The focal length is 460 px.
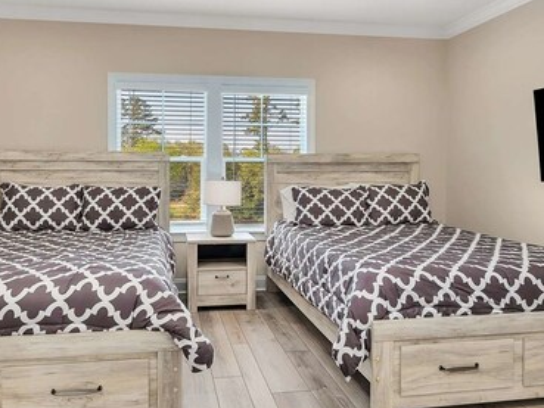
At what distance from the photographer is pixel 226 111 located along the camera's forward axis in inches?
166

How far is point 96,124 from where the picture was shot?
12.7 feet

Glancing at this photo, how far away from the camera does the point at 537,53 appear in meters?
3.56

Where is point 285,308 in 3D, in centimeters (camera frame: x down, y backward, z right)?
(85, -384, 10)

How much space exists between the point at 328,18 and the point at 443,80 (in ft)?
4.34

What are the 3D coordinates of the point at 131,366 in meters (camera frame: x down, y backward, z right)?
(0.68, -1.90, -0.59)

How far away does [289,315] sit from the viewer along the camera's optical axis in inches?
144

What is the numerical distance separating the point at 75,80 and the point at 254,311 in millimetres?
2462

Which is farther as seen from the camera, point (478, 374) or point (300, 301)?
point (300, 301)

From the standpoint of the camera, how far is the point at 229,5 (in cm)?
373

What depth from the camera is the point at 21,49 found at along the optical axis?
12.0 ft

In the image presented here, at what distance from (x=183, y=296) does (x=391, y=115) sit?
2.58 m

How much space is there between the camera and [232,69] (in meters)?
4.14

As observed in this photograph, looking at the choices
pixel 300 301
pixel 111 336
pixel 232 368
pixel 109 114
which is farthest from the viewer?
pixel 109 114

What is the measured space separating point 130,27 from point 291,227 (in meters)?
2.21

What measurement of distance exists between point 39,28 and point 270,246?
2.70 metres

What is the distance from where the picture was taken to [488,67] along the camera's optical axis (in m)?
4.06

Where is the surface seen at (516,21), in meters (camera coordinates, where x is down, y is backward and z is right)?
(-1.41, -3.74, 1.86)

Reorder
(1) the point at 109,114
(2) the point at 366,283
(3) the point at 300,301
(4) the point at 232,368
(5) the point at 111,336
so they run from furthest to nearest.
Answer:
(1) the point at 109,114, (3) the point at 300,301, (4) the point at 232,368, (2) the point at 366,283, (5) the point at 111,336

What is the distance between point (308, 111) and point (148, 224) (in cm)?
185

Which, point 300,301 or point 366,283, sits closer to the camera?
point 366,283

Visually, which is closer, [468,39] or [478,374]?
[478,374]

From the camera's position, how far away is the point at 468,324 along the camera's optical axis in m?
2.25
